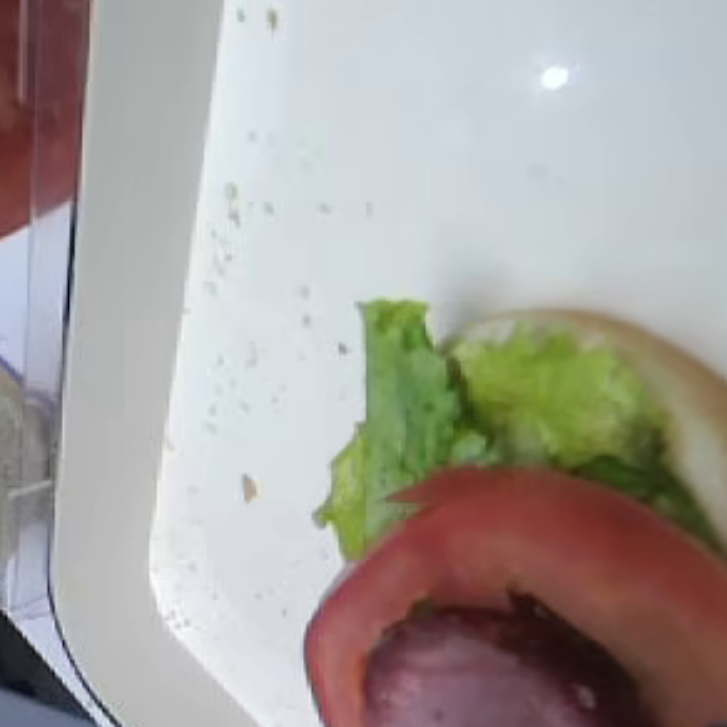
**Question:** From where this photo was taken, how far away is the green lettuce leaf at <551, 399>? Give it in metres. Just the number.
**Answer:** 0.177

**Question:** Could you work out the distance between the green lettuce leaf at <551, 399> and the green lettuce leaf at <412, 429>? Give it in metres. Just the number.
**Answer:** 0.028

